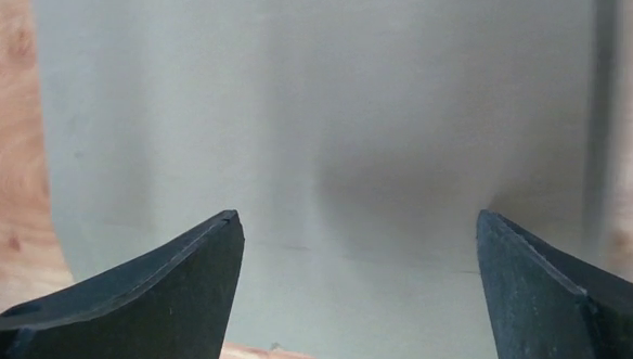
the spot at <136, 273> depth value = 97 mm.
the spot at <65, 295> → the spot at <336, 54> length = 158 mm.
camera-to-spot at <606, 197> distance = 182 mm.
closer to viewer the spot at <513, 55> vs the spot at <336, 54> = The spot at <513, 55>.
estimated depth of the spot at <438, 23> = 189 mm.
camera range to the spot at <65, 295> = 86 mm.
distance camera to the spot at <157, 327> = 92 mm.
